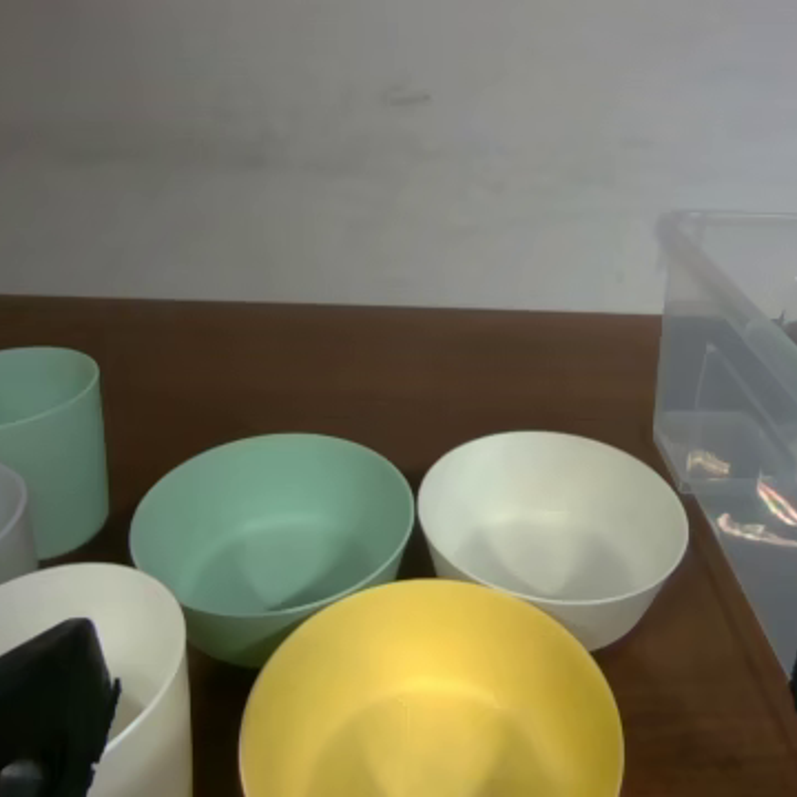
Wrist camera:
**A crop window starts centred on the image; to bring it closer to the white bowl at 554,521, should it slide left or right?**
Right.

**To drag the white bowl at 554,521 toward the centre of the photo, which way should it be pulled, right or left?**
Left.

